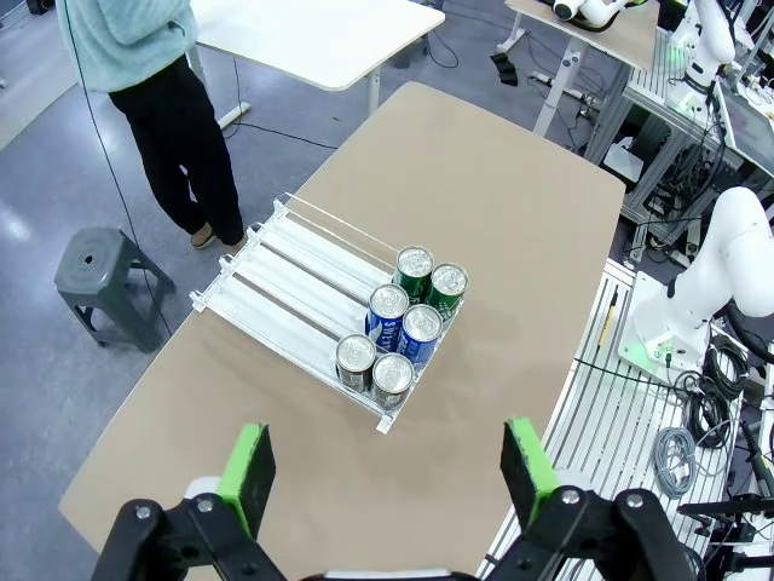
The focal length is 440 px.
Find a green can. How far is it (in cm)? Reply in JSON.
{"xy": [415, 260], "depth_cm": 59.5}
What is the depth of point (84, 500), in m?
0.52
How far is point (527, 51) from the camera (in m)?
2.78
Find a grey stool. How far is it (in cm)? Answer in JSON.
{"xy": [98, 260], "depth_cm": 122.8}
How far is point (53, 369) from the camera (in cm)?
144.1
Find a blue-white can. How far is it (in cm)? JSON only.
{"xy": [388, 303], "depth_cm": 56.0}
